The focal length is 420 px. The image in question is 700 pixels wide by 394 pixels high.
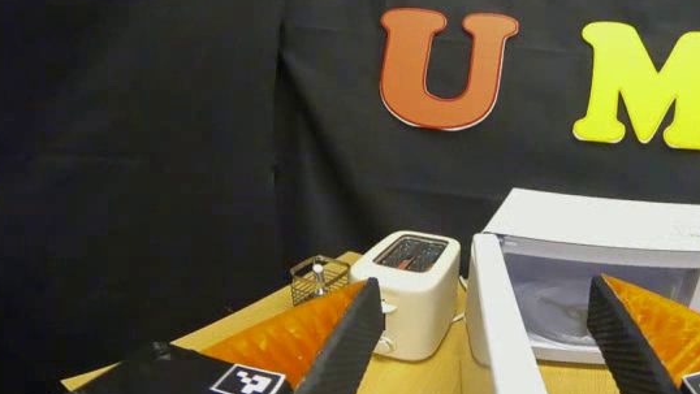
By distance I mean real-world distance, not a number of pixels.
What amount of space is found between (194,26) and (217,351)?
2.977 ft

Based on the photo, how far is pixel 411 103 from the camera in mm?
898

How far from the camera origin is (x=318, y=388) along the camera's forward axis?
96mm

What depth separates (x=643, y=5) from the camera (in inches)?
23.94

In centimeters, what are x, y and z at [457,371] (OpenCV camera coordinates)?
(12.4, 28.5, 53.3)

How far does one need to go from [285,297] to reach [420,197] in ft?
1.308

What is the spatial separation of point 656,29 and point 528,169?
17.51 inches

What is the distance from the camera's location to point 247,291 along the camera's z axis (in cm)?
110.4

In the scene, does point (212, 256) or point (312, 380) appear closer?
point (312, 380)

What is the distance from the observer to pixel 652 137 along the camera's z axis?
656 mm

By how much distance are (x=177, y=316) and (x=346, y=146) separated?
66.8 centimetres

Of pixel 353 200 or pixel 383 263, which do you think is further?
pixel 353 200

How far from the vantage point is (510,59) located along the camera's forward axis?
0.775 m

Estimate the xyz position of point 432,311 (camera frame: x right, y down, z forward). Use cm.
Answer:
(9.9, 17.9, 54.3)

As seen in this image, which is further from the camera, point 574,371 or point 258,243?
point 258,243

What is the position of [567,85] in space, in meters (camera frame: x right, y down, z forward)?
(0.435, -0.251, 0.723)

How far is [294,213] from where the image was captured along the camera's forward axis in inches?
44.95

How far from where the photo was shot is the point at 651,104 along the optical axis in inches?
25.32

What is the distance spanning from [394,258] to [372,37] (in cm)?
60.7

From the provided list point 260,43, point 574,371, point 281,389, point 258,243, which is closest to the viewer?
point 281,389

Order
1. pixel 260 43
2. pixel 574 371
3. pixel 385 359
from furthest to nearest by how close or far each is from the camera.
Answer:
pixel 260 43, pixel 385 359, pixel 574 371

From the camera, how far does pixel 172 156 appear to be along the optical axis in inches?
34.85

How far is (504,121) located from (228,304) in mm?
876
